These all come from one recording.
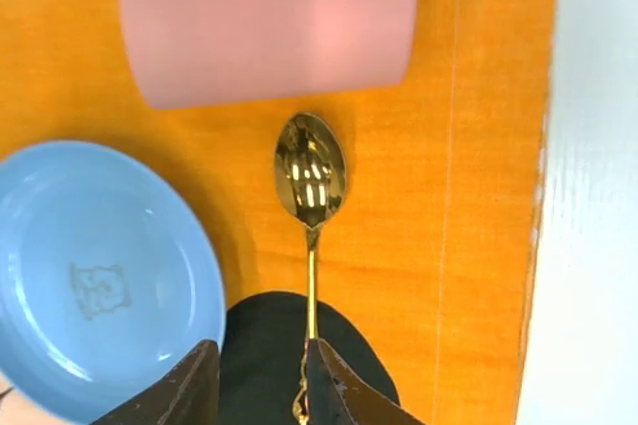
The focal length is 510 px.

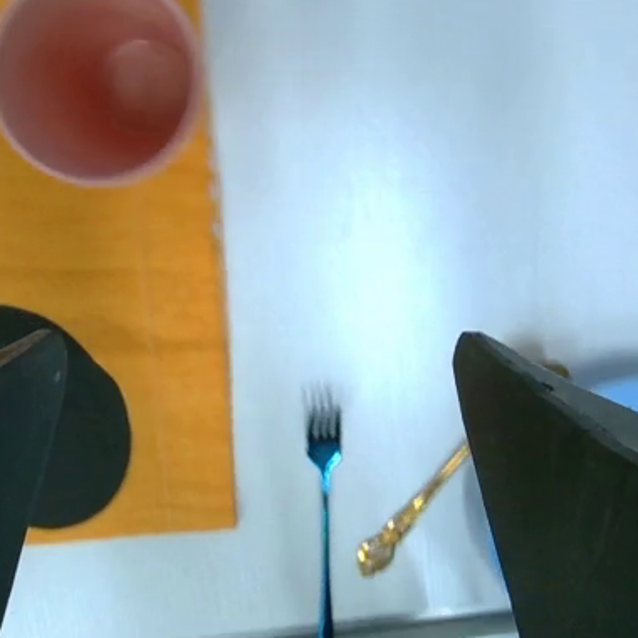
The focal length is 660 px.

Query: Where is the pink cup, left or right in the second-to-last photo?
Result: left
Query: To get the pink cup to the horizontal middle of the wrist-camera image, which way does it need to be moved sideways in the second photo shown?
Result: right
